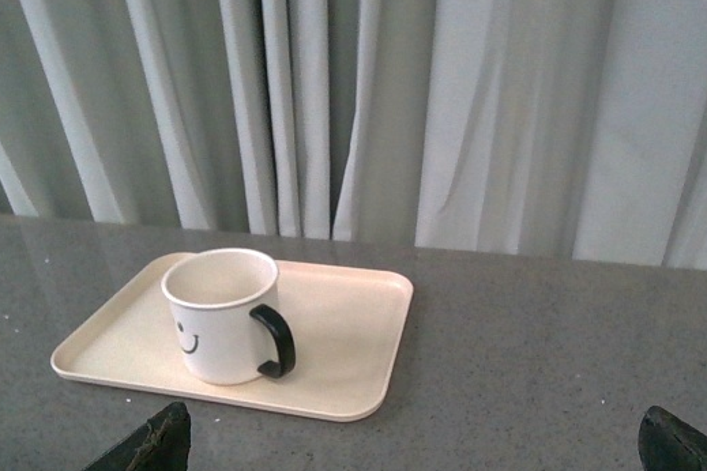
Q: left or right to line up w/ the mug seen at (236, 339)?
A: left
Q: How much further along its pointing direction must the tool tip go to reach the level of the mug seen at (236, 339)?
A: about 28.1 centimeters
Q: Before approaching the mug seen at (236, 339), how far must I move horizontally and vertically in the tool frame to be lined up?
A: left 11.6 centimeters, then down 17.4 centimeters
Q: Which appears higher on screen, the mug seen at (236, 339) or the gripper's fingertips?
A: the mug seen at (236, 339)
